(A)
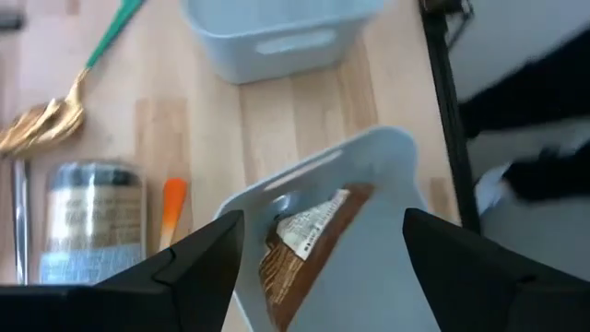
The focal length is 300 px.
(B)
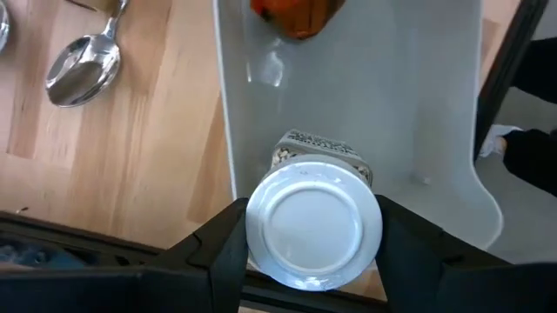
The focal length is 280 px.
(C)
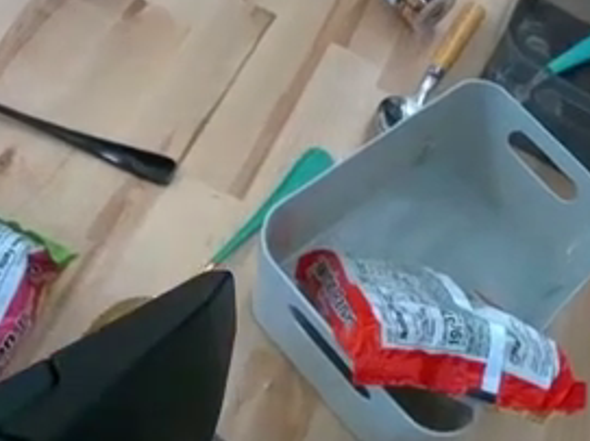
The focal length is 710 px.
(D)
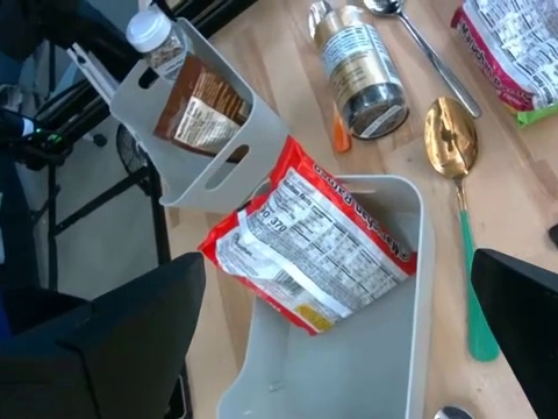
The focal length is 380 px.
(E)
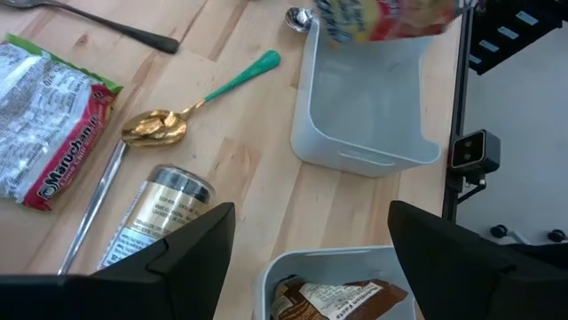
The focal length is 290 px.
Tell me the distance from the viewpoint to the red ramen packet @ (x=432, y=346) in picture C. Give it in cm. around 30.1 cm
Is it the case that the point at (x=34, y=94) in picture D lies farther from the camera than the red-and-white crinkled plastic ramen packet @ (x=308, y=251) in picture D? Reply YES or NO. YES
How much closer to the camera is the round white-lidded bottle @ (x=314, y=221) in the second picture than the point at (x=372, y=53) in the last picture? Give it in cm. 25.1 cm
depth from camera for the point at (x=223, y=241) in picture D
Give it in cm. around 28.8 cm
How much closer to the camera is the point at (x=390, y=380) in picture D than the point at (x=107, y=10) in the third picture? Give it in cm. 19.1 cm
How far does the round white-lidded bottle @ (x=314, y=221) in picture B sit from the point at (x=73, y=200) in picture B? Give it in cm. around 20.5 cm
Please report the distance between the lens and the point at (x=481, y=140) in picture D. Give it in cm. around 29.6 cm
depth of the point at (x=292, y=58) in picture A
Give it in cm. around 23.3 cm
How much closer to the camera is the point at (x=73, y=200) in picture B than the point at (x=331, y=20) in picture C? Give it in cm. 31.5 cm
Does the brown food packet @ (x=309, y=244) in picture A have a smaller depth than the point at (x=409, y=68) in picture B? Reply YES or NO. YES
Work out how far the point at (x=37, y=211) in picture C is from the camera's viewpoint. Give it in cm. around 40.4 cm
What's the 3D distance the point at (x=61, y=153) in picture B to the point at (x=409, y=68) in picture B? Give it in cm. around 25.8 cm
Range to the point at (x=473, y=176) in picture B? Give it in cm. around 16.0 cm
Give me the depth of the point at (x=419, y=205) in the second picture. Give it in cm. around 18.9 cm
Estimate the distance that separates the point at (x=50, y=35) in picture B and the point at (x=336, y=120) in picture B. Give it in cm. around 20.1 cm
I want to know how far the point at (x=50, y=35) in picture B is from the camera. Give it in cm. around 18.3 cm
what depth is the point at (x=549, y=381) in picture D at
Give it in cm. around 7.6 cm
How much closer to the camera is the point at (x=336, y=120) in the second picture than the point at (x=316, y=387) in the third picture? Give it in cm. 17.6 cm
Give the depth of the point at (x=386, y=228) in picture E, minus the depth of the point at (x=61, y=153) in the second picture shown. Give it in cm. 12.1 cm
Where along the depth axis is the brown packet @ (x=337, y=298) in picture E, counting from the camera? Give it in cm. around 20.0 cm
